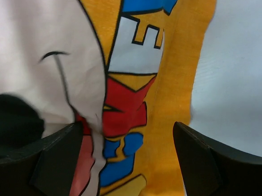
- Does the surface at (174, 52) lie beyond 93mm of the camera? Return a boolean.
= True
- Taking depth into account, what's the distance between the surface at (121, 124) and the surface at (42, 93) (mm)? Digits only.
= 65
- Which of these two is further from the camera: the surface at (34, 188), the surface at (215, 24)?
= surface at (215, 24)
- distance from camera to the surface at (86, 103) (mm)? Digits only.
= 129
